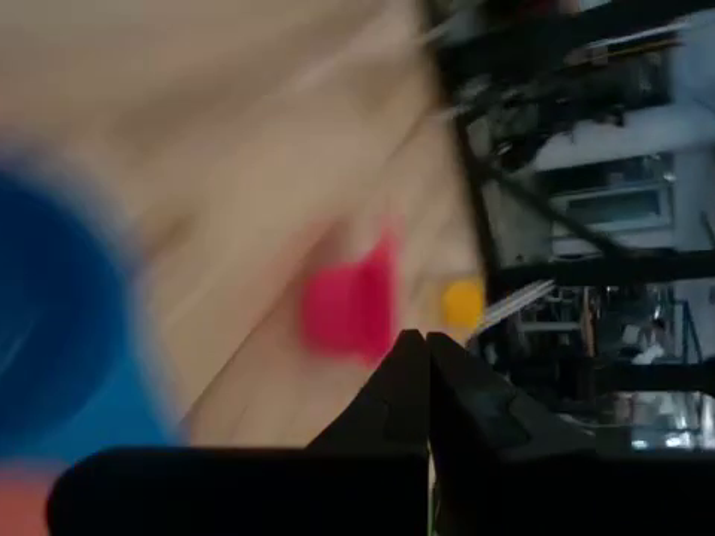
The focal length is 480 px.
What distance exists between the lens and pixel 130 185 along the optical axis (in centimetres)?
23.0

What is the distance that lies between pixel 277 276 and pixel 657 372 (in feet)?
2.55

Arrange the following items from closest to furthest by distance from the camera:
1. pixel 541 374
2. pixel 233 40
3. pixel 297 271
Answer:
pixel 233 40, pixel 297 271, pixel 541 374

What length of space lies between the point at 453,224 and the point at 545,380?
0.44 m

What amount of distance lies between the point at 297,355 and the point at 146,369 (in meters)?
0.12

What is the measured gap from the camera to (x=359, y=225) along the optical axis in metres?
0.43

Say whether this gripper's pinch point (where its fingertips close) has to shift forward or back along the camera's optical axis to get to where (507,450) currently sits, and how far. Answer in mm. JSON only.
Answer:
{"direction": "back", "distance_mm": 52}

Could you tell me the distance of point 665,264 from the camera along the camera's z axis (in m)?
0.70

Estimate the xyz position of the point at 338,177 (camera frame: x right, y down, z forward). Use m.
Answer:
(-0.015, -0.075, 0.403)

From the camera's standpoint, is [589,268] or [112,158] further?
[589,268]

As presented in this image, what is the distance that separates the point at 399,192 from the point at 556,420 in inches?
18.26

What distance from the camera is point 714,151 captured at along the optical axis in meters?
3.44

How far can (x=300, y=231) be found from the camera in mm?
349

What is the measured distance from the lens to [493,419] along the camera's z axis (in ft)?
0.21

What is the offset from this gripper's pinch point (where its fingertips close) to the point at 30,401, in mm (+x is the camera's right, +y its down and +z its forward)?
(-130, 26, 63)

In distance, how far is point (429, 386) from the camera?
0.08 metres

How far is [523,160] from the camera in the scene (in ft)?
13.10

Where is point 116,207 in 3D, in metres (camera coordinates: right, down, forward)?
(-0.108, -0.027, 0.223)

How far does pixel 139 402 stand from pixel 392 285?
0.643ft

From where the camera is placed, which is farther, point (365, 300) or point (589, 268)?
point (589, 268)

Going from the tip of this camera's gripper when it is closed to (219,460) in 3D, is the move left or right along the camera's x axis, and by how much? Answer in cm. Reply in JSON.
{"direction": "left", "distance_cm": 2.6}

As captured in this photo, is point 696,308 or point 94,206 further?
point 696,308

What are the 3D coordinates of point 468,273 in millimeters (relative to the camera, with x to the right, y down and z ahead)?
(172, 8, 737)

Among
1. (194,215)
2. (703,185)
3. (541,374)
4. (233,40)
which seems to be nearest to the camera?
(194,215)

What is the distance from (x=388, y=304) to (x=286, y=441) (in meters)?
0.12

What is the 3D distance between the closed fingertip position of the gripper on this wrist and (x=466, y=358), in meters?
0.02

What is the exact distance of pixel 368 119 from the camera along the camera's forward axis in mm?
461
